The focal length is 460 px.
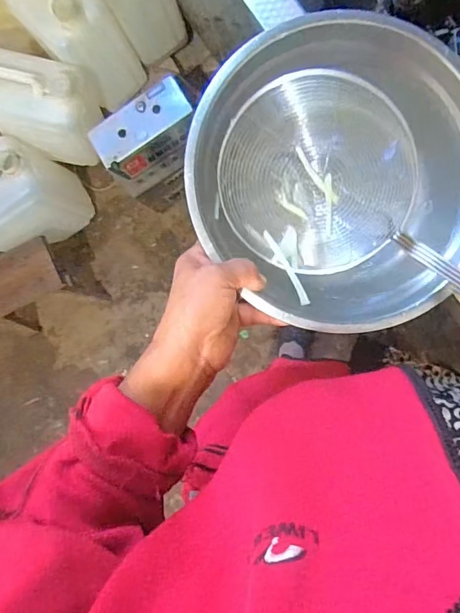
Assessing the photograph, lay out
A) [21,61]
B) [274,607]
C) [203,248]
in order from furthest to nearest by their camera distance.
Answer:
[21,61] → [203,248] → [274,607]

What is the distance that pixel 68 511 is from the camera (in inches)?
11.96

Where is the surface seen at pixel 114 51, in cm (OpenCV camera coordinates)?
(-29.1, -64.2, 115.6)

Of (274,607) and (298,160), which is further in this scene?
(298,160)

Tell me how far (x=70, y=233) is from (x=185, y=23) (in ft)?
2.175

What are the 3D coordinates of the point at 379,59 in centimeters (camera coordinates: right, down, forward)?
(12.7, -20.8, 37.8)

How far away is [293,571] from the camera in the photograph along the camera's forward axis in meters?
0.184

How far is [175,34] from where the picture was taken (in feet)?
3.987

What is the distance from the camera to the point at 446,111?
0.376m

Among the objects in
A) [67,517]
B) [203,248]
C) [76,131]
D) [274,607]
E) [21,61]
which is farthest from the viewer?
[76,131]

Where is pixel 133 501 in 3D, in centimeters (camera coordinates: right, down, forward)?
(-6.4, 12.9, 30.6)

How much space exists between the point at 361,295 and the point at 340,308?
0.022 m

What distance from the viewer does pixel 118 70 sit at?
3.951 ft

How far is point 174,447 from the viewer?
32.3 cm

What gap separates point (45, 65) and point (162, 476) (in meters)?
1.002

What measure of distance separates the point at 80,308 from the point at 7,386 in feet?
1.350

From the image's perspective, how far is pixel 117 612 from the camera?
0.192 metres

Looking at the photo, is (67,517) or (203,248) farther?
(203,248)

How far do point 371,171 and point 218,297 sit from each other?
0.189 metres

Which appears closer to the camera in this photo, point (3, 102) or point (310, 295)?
point (310, 295)

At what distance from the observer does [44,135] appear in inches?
45.08

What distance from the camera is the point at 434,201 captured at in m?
0.403

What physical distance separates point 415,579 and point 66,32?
1.201m
